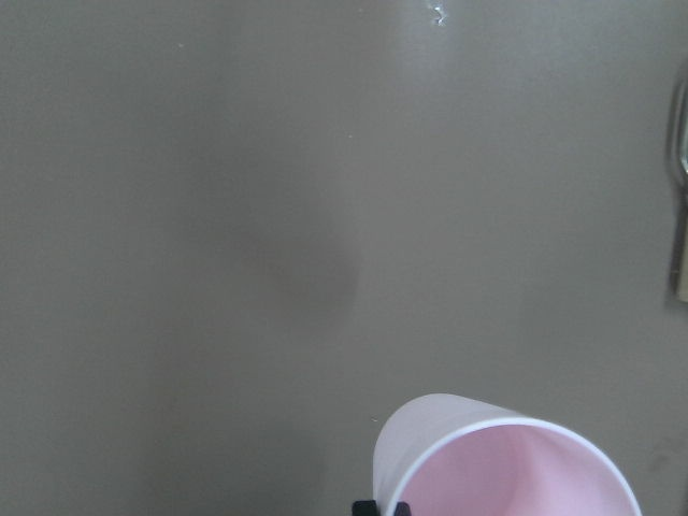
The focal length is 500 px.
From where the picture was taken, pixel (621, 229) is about 32.5 cm away.
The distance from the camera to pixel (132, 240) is 29.5 cm.
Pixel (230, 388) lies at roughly 30.1 cm from the camera.
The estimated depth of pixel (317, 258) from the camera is 30.6 cm.
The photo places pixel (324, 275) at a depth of 30.6 cm.
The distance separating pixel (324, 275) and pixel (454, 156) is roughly 11.1 cm.
